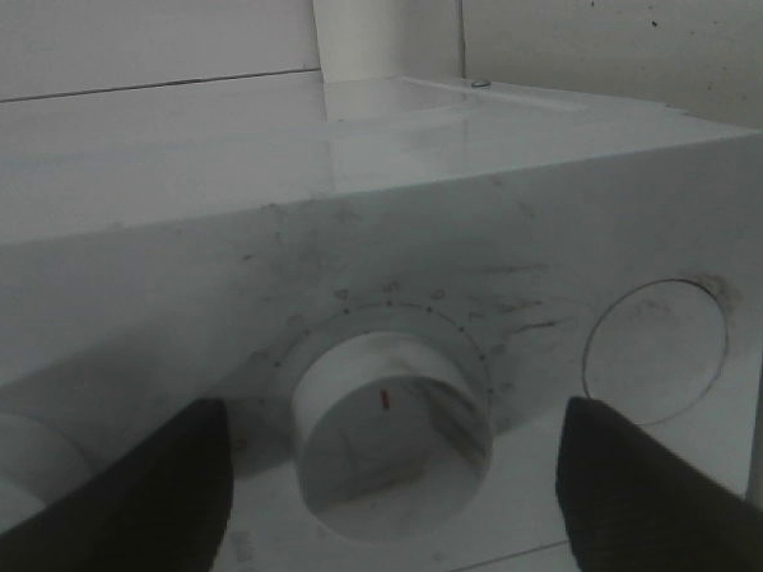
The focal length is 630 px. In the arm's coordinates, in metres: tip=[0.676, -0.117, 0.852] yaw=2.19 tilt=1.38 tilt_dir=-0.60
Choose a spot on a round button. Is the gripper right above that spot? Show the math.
Round button: pixel (655, 349)
Spot straight below the gripper: (390, 445)
Gap right in the picture: about -0.012 m, after correcting for the viewing angle (in raw pixels, the point is right of the landing spot)
Gap up in the picture: about 0.001 m
Picture right, in the arm's axes = (cos(yaw), sin(yaw)) = (cos(2.19), sin(2.19)) = (-0.580, 0.814)
Picture up, in the arm's axes = (-sin(yaw), cos(yaw)) = (-0.814, -0.580)
Move = gap right * picture right + gap up * picture up = -0.012 * (-0.580, 0.814) + 0.001 * (-0.814, -0.580) = (0.006, -0.010) m
New position = tip + move = (0.676, -0.117) + (0.006, -0.010) = (0.682, -0.127) m
Length of the move = sqrt(0.006^2 + (-0.010)^2) = 0.012 m
Lined up (within 0.02 m)? 0.012 < 0.02, so yes
